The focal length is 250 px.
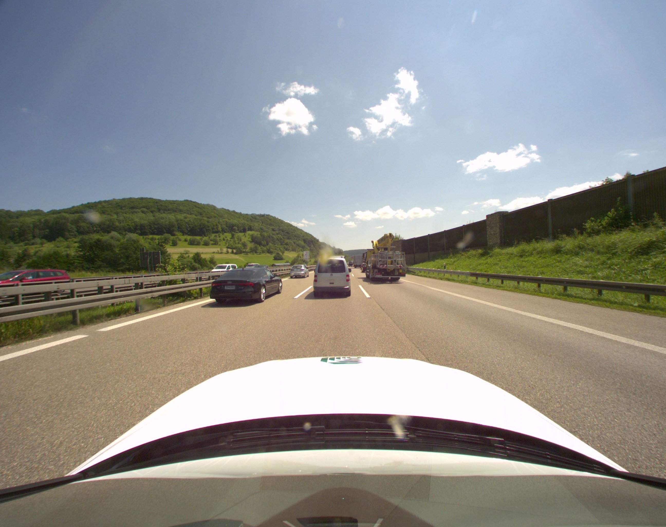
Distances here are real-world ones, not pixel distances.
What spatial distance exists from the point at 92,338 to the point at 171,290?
530cm

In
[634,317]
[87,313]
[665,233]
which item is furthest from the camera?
[665,233]

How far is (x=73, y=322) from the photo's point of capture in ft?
22.3

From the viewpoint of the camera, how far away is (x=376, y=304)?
30.4ft

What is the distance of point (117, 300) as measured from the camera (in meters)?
7.76

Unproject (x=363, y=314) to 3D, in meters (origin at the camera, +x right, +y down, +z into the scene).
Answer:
(0.77, 1.54, 7.36)

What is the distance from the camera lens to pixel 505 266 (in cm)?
1885

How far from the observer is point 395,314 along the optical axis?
7.32 meters

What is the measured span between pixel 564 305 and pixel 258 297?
10.6 meters

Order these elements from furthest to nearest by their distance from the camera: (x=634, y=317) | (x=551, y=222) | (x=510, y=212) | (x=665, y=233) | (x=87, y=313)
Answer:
(x=510, y=212) > (x=551, y=222) > (x=665, y=233) > (x=87, y=313) > (x=634, y=317)

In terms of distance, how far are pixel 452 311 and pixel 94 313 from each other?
11.0 m

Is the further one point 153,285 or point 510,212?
point 510,212

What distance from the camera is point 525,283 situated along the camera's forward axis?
12.4 m

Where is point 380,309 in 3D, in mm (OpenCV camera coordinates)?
(1389, 1522, 8169)

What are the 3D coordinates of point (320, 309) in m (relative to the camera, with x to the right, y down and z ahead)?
(-0.58, 1.56, 8.34)

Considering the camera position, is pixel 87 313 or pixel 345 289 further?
pixel 345 289

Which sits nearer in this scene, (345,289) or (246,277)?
(246,277)

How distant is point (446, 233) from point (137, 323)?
35769mm

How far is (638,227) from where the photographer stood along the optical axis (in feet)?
38.9

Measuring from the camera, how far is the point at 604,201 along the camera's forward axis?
580 inches

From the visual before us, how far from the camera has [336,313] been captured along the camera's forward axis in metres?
7.58

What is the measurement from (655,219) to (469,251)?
664 inches

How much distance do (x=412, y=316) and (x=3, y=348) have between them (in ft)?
29.7
